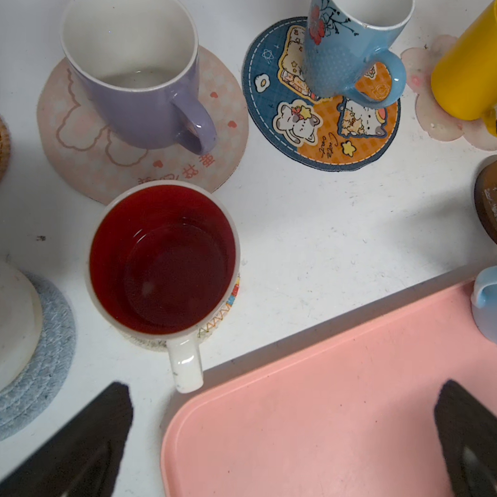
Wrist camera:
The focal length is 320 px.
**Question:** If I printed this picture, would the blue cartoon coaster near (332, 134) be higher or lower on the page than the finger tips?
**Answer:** higher

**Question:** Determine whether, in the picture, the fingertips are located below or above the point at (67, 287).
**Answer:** below

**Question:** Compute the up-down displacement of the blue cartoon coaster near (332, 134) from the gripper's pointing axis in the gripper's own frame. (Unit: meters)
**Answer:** 0.007 up

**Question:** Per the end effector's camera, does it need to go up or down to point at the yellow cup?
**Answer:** up

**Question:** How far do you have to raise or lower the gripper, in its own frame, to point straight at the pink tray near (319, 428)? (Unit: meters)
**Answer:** 0.165 down

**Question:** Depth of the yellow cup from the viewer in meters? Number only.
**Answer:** 0.300

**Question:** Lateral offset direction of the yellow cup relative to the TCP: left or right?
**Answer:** right

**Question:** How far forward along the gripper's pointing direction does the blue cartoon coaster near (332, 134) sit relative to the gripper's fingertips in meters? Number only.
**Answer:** 0.270

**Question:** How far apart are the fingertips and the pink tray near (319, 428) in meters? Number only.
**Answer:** 0.191

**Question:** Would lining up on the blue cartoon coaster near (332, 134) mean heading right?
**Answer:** yes

